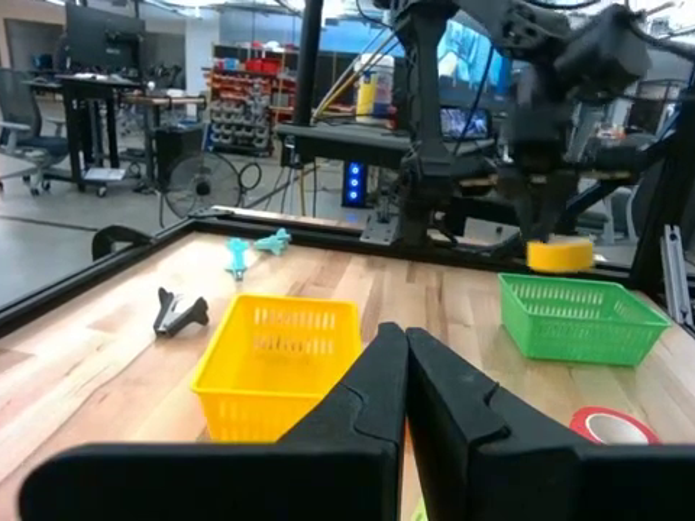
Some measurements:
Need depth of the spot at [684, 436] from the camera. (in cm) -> 39.1 cm or so.
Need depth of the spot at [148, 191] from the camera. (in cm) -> 364.8 cm or so.
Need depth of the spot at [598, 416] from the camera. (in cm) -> 37.2 cm or so.
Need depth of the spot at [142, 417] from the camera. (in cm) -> 37.5 cm or so.
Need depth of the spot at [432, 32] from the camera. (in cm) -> 68.2 cm or so.
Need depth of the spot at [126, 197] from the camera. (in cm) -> 354.5 cm or so.
